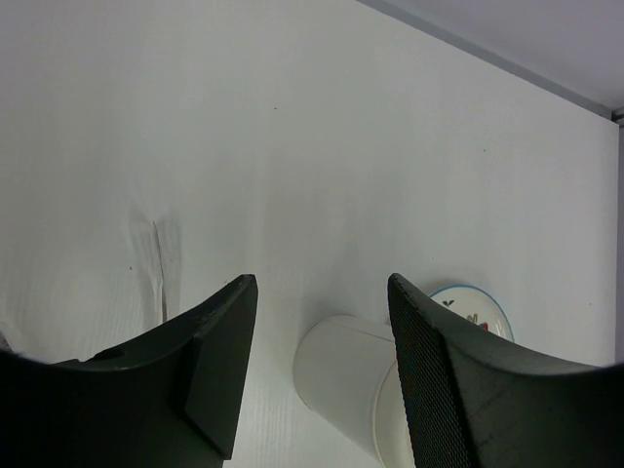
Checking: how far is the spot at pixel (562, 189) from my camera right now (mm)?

~591 millimeters

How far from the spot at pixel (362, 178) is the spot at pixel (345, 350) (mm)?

~193 millimeters

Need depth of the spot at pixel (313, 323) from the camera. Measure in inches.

~15.2 inches

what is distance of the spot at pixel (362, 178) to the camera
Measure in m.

~0.421 meters

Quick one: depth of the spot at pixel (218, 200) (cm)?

~34.8 centimeters

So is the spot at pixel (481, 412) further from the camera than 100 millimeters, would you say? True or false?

false

